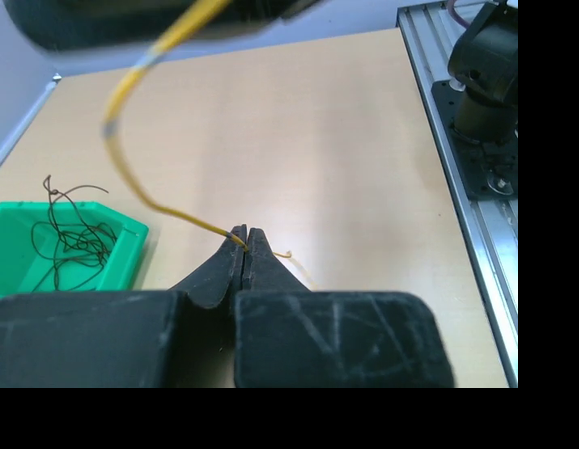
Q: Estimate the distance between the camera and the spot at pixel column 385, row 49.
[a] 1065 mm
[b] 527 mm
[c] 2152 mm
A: [b] 527 mm
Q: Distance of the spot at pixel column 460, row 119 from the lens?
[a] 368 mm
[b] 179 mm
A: [a] 368 mm
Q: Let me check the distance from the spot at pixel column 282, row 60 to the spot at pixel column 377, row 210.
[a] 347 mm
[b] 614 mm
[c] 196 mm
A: [a] 347 mm
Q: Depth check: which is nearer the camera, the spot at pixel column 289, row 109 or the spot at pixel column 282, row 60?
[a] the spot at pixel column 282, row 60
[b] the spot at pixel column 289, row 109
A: [b] the spot at pixel column 289, row 109
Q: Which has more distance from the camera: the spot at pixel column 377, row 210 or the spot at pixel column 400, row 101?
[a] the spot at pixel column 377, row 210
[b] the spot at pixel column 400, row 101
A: [b] the spot at pixel column 400, row 101
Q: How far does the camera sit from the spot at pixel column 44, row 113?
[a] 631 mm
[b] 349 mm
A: [a] 631 mm
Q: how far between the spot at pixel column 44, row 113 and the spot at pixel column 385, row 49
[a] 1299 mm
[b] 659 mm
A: [b] 659 mm
